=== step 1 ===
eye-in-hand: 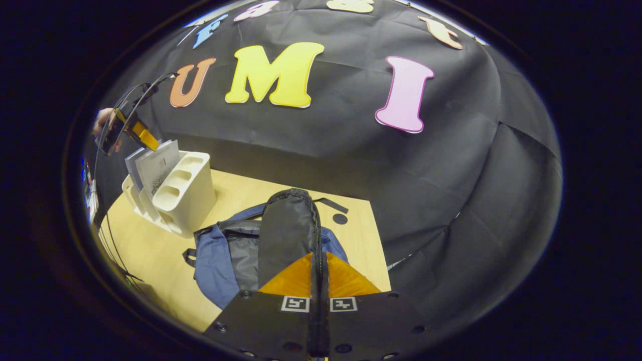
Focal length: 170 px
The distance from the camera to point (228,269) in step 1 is 31.7 centimeters.
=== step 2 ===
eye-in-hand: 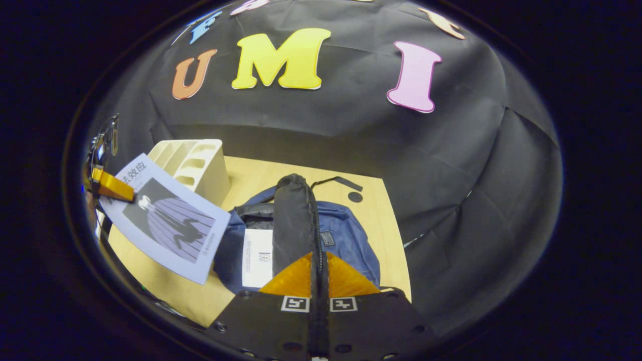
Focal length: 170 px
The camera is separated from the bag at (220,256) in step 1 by 34.0 centimeters.
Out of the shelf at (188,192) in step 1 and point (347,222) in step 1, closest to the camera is the shelf at (188,192) in step 1.
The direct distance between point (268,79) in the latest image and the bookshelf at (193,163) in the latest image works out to 41.3 centimeters.
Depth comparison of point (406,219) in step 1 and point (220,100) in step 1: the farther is point (406,219) in step 1.
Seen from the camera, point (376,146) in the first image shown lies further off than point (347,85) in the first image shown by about 11.3 centimeters.
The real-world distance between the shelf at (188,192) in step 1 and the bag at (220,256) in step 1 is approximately 20.9 centimeters.
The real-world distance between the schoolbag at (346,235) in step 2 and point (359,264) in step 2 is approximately 9.6 centimeters.
